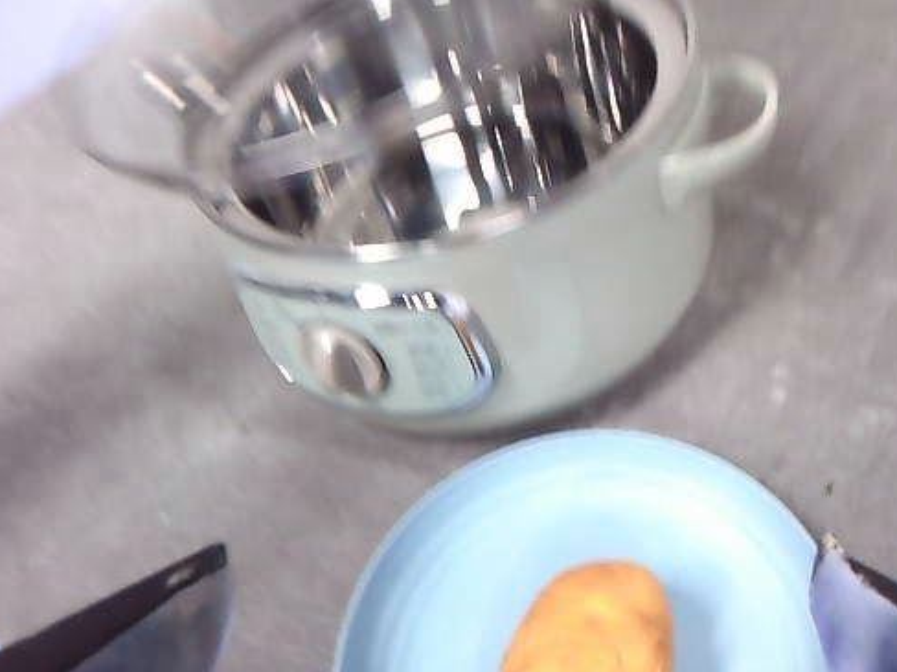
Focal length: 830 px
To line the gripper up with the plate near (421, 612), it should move 44 millimetres left and 140 millimetres down.
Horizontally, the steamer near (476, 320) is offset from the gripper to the left.
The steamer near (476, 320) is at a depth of 336 millimetres.
